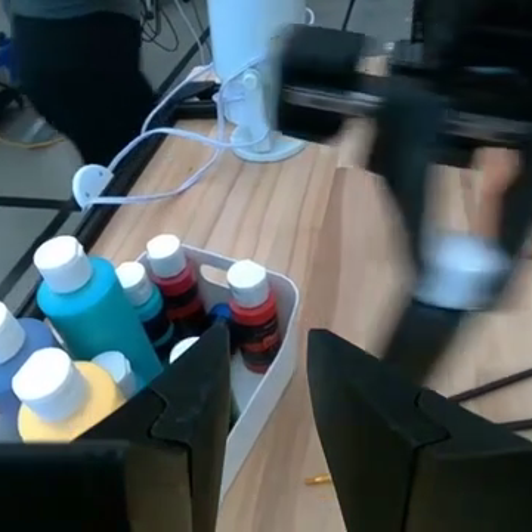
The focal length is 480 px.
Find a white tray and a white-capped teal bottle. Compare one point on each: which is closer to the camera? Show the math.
White tray: at (263, 393), depth ≈ 32.0 cm
White-capped teal bottle: at (83, 302), depth ≈ 27.9 cm
Depths: 27.9 < 32.0
Closer to the camera: white-capped teal bottle
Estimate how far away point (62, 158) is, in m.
2.442
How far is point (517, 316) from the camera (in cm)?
37.8
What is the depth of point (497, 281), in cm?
18.2
